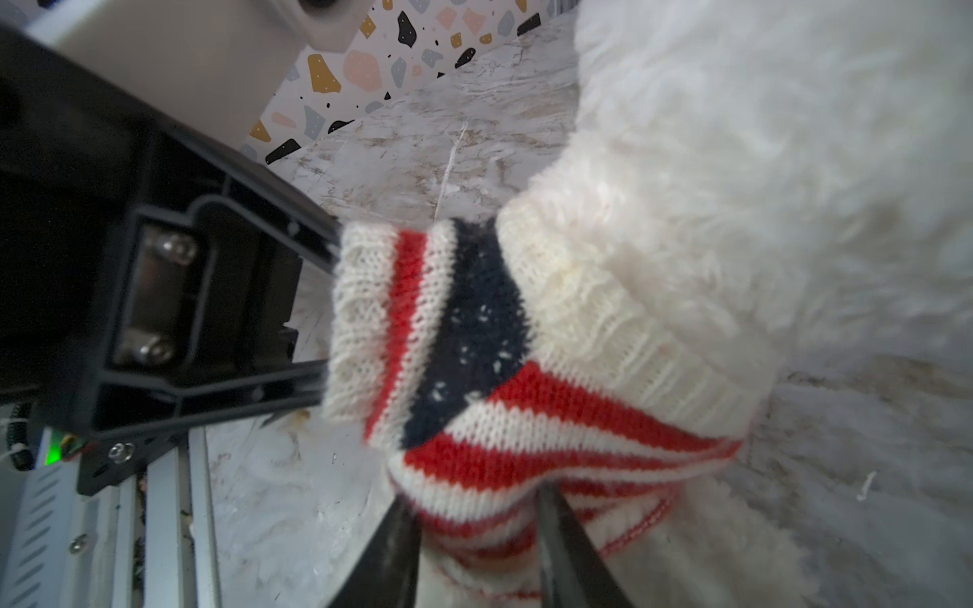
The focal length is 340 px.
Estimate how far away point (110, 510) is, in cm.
23.1
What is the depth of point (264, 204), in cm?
7.8
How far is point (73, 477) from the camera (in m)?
0.248
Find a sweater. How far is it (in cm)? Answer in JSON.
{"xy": [437, 334], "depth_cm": 7.1}
